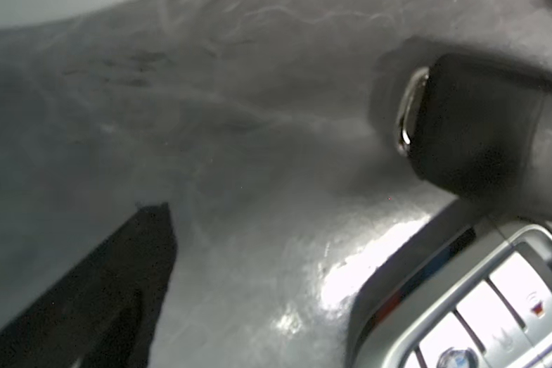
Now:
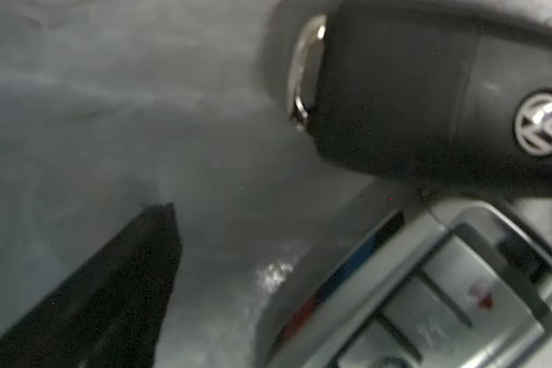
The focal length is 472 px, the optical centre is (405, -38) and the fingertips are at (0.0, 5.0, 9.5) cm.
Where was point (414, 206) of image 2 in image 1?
[484, 224]
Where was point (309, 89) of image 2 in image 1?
[412, 123]
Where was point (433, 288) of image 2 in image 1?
[497, 293]
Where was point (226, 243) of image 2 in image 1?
[332, 240]
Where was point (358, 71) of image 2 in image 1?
[451, 112]
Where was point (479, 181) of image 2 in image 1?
[537, 209]
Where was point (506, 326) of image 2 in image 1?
out of view
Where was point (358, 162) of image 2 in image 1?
[446, 183]
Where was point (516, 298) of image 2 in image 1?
out of view
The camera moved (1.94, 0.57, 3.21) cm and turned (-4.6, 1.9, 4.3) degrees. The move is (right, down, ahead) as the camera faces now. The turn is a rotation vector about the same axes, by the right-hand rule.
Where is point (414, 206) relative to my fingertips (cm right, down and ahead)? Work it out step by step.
In image 1: (484, 224)
Lens distortion: small
Corrected for the turn = (484, 224) rotated by (4.6, -1.9, -4.3) degrees = (482, 170)
Disparity in x = 482 − 414 = 68 px
Pixels from centre = 482 − 405 = 77 px
Depth = (focal length × move right − pixels from centre × move ahead) / disparity = (472 × 1.94 − 77 × 3.21) / 68 = (915.68 − 247.17) / 68 = 668.51 / 68 = 9.8 cm
Right of the camera ≈ 0.2 cm
Down from the camera ≈ 4.8 cm
Offset = (right, down, depth) − fingertips = (0.2, 4.8, 9.8) − (0.0, 5.0, 9.5) = (0.2, -0.2, 0.3) cm
Between the fingers? yes
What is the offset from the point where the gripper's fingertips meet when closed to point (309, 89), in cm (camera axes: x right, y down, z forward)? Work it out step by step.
In image 1: (412, 123)
Lens distortion: small
Corrected for the turn = (412, 123) rotated by (4.6, -1.9, -4.3) degrees = (407, 81)
Disparity in x = 407 − 309 = 98 px
Pixels from centre = 407 − 405 = 2 px
Depth = (focal length × move right − pixels from centre × move ahead) / disparity = (472 × 1.94 − 2 × 3.21) / 98 = (915.68 − 6.42) / 98 = 909.26 / 98 = 9.3 cm
Right of the camera ≈ -1.9 cm
Down from the camera ≈ 2.3 cm
Offset = (right, down, depth) − fingertips = (-1.9, 2.3, 9.3) − (0.0, 5.0, 9.5) = (-1.9, -2.7, -0.2) cm
Between the fingers? no
